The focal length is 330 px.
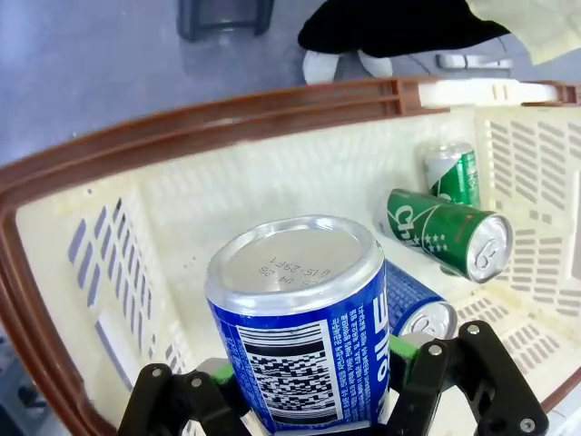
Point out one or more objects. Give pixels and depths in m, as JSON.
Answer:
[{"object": "basket", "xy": [228, 186], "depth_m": 0.273}]

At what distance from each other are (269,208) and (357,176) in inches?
3.47

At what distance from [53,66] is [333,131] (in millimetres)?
1166

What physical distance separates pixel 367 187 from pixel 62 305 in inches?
10.63

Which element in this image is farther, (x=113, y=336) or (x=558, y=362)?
(x=558, y=362)

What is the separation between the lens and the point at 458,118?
0.316m

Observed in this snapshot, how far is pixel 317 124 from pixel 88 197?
13.0 centimetres

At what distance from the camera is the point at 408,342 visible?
0.118 meters

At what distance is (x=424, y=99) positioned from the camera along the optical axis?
0.297ft

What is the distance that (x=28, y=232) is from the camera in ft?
0.269

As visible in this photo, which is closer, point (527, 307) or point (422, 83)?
point (422, 83)

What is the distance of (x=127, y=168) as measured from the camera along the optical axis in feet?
0.249

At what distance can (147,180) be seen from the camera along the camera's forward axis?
252 mm

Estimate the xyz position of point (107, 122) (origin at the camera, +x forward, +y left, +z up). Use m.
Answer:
(0.964, 0.659, 0.389)

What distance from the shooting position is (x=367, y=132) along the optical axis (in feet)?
0.961

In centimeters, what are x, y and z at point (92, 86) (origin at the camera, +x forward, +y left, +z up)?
(89.8, 70.8, 50.9)

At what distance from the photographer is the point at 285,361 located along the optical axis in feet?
0.297

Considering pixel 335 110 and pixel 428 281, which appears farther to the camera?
pixel 428 281
